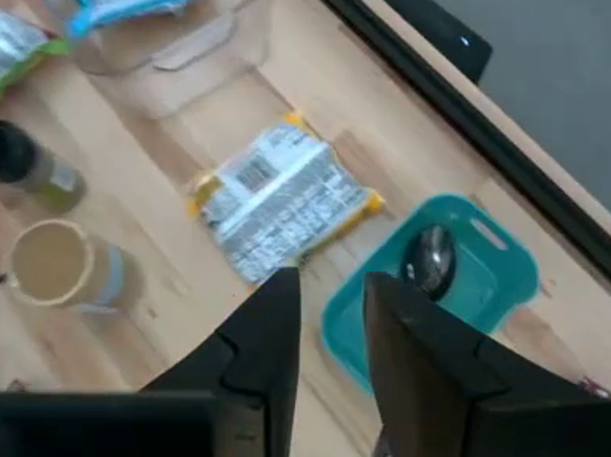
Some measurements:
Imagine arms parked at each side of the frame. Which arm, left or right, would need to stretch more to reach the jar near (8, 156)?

right

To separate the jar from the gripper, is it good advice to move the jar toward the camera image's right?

no

